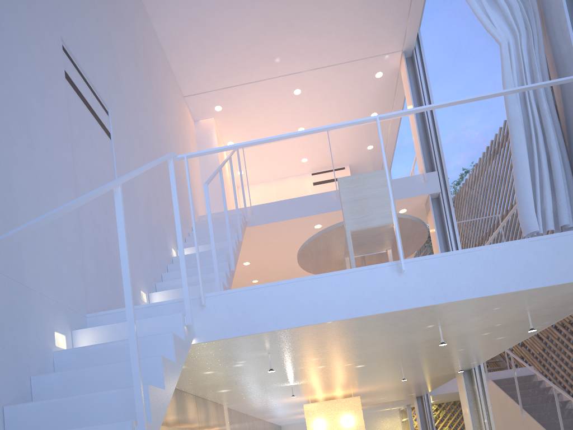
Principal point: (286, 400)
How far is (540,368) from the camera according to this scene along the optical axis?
505 centimetres

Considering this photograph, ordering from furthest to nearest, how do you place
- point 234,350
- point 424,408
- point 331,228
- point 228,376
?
point 424,408 → point 228,376 → point 331,228 → point 234,350

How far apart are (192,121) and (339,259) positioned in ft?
8.45

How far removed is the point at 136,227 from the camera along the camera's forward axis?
2.19 m

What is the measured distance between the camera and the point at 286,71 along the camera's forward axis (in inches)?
141

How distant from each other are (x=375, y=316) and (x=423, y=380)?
7.27 ft

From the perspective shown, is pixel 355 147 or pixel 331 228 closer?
pixel 331 228

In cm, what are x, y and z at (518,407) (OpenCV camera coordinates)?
(229, 7, 455)

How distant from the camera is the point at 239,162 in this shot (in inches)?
137

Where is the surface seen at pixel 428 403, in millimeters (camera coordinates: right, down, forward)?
(1571, 35, 5099)

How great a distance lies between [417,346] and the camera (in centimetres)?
214

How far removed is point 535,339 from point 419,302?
14.0ft

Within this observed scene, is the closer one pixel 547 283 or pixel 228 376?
pixel 547 283

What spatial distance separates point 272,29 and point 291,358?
105 inches

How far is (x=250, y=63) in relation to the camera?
11.3ft

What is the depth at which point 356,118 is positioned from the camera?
4200 mm

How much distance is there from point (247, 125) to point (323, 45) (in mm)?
956

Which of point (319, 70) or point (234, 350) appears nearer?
point (234, 350)

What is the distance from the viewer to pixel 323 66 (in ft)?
11.8

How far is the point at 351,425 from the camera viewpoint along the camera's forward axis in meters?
3.49

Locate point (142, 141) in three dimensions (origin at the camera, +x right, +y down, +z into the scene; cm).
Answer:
(-77, -139, 248)

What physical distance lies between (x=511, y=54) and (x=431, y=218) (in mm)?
1813

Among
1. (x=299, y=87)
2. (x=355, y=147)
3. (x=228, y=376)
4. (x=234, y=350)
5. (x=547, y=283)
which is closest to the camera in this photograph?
(x=547, y=283)
